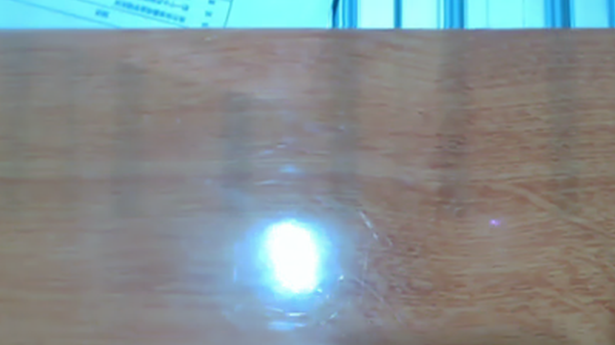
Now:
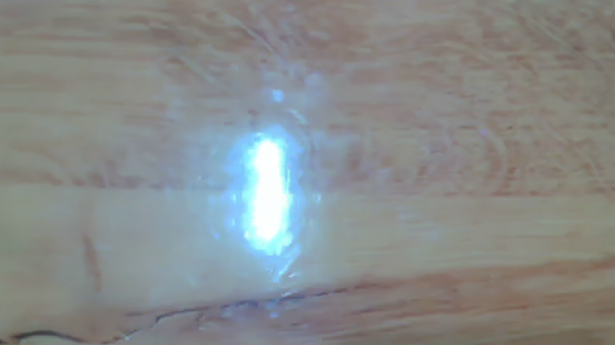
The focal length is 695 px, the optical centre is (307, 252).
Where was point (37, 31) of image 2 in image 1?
[173, 288]
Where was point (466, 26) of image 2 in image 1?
[553, 275]
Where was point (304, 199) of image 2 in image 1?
out of view
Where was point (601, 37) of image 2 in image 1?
out of view
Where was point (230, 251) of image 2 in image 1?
out of view
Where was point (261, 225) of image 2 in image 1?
out of view
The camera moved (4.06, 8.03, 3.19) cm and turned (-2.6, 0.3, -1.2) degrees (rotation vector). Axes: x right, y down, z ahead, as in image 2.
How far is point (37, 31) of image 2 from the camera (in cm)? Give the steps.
Match in image 1: (173, 288)
Lens distortion: small
Without the rotation = (173, 288) rotated by (2.6, -0.3, 1.2) degrees = (169, 254)
Shift in y = 254 - 31 = 223 px
Pixels from centre = 254 - 252 = 2 px
Depth = (focal length * move down - pixels from centre * move ahead) / shift = (695 * 8.03 - 2 * 3.19) / 223 = (5580.85 - 6.38) / 223 = 5574.47 / 223 = 25.0 cm
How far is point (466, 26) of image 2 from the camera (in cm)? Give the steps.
Match in image 1: (553, 275)
Lens distortion: small
Without the rotation = (553, 275) rotated by (2.6, -0.3, 1.2) degrees = (549, 249)
Shift in y = 249 - 26 = 223 px
Pixels from centre = 249 - 252 = -3 px
Depth = (focal length * move down - pixels from centre * move ahead) / shift = (695 * 8.03 - (-3) * 3.19) / 223 = (5580.85 - (-9.57)) / 223 = 5590.42 / 223 = 25.1 cm
